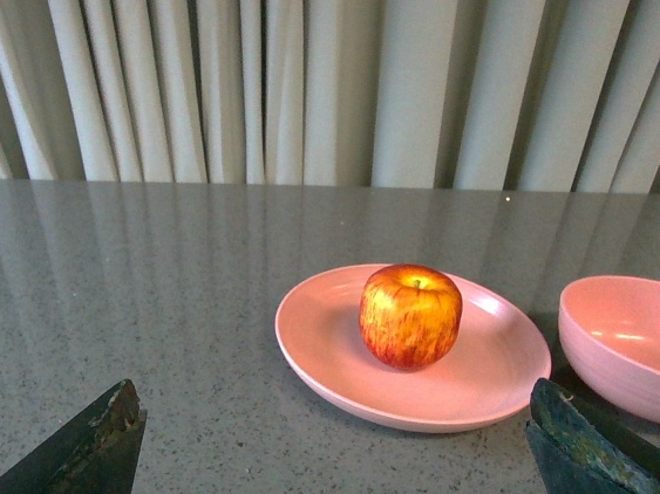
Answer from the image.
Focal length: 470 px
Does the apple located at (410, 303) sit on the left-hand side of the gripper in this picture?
No

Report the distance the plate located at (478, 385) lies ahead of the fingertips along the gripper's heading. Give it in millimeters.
It's 167 mm.

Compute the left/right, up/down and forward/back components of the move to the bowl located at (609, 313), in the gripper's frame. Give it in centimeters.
Measured from the fingertips in the gripper frame, the bowl located at (609, 313) lies 24.3 cm to the right, 12.8 cm down and 22.4 cm forward.

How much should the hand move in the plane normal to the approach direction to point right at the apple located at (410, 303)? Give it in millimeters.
It's 73 mm to the right and 90 mm down in the gripper's frame.

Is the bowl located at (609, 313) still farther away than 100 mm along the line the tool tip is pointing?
Yes

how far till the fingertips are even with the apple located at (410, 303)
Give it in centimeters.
17.8 cm ahead.

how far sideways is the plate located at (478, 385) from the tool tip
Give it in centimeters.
Best guess: 12.5 cm to the right.

